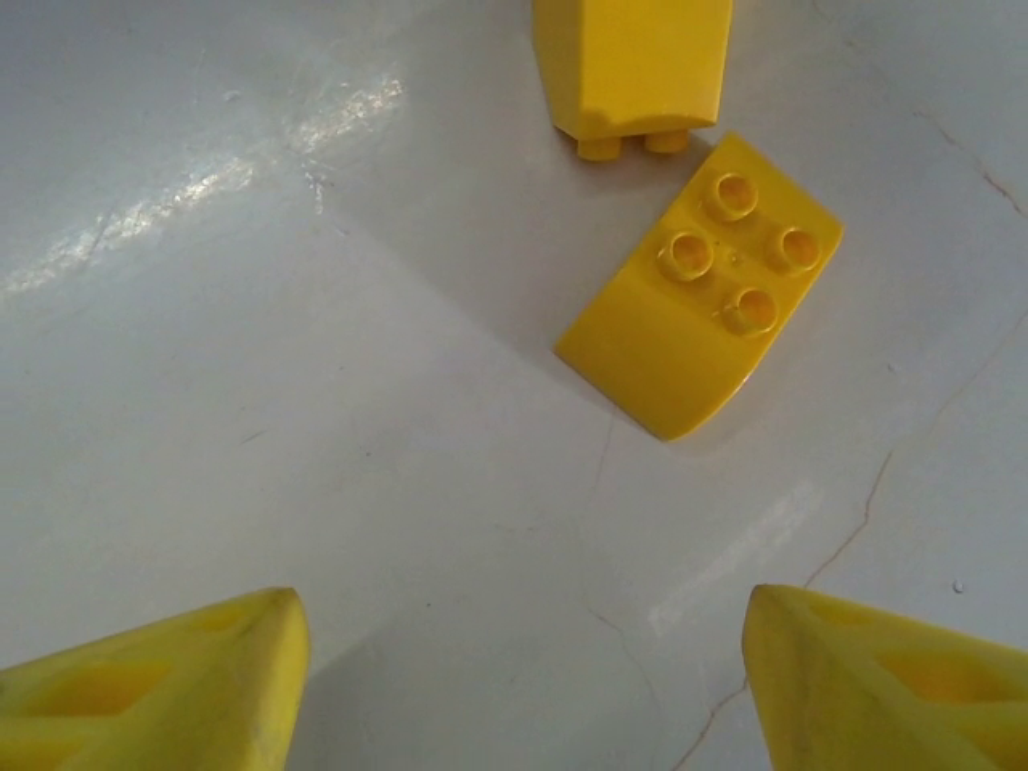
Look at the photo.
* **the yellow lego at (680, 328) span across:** 3 cm
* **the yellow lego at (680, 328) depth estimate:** 12 cm
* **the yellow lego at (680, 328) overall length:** 6 cm
